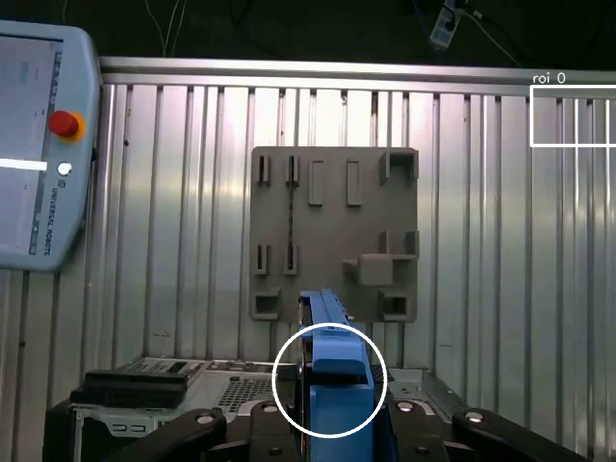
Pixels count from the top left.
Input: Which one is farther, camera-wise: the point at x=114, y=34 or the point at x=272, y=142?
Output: Ranking the point at x=114, y=34 and the point at x=272, y=142 by depth, the farther comes out as the point at x=114, y=34.
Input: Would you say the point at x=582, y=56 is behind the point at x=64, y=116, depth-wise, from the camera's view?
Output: Yes
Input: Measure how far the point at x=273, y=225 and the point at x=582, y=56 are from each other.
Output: The distance of the point at x=273, y=225 from the point at x=582, y=56 is about 146.7 cm.
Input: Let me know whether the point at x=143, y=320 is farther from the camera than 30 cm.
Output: Yes
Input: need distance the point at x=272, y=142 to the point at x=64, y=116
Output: The 3D distance between the point at x=272, y=142 and the point at x=64, y=116 comes to 24.0 cm.
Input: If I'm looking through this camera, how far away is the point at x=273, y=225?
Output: The z-distance from the camera to the point at x=273, y=225 is 47.4 cm.
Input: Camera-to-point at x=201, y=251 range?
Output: In camera coordinates, the point at x=201, y=251 has a depth of 48.1 cm.
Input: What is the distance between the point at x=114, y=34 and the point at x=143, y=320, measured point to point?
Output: In the real scene, the point at x=114, y=34 and the point at x=143, y=320 are separated by 133.1 cm, point to point.
